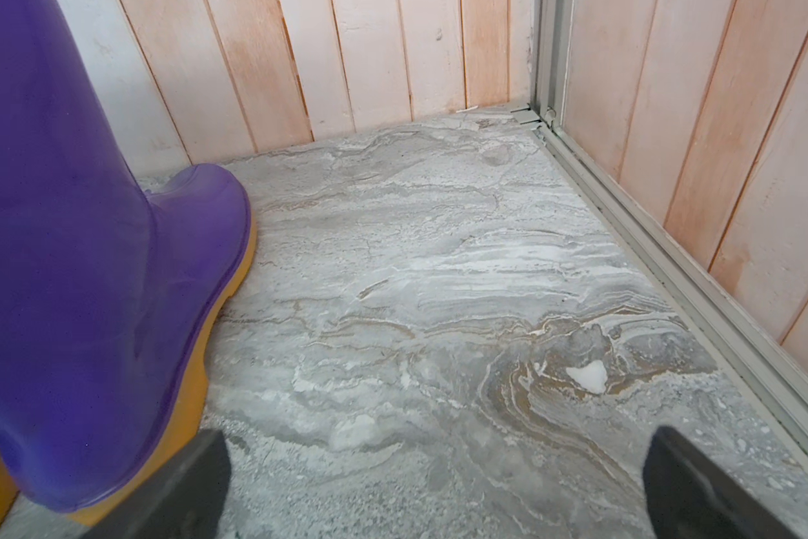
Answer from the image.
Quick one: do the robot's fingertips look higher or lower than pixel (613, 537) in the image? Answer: Higher
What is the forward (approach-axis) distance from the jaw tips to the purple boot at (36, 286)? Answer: 2.8 inches
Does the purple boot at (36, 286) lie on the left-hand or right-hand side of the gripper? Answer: Left
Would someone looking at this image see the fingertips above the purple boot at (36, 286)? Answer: No
